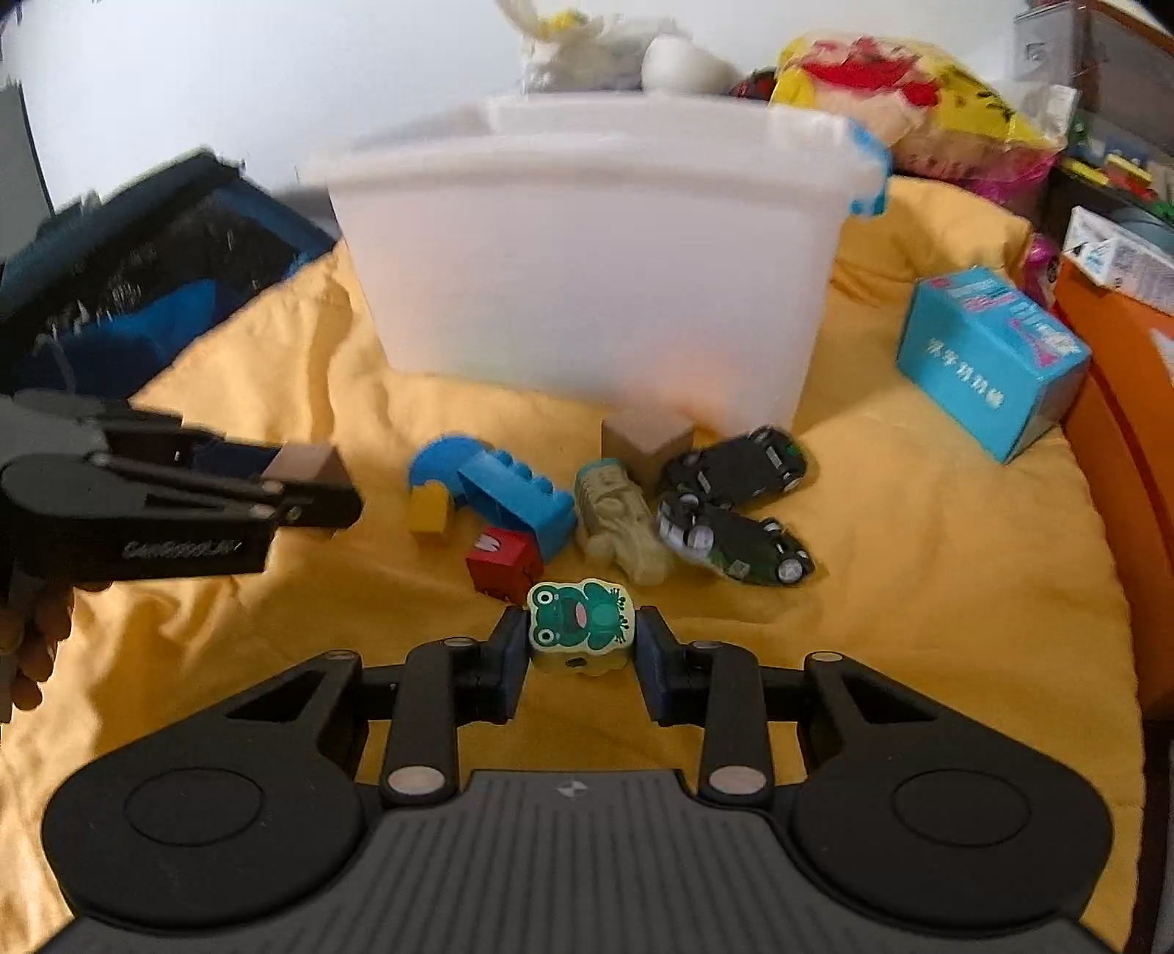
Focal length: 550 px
Query: Which edge of the image, right or left, should be trimmed inward to remove the cube @ 309,464 while keeping the cream figurine?
1: right
2: left
Result: 2: left
Query: Starting at the camera, which would the arm touch after the longer straight move, the cream figurine or the frog block @ 580,621?
1: the cream figurine
2: the frog block
Result: 1: the cream figurine
Query: As a diptych made by cutting this image in two, which panel shows the part of the dark blue crate @ 147,294, left or right?
1: left
2: right
Result: 1: left
Query: Suppose a bug flipped the camera feed horizontally. Would the cube @ 309,464 then show up to the right or left of the cream figurine?
1: right
2: left
Result: 1: right
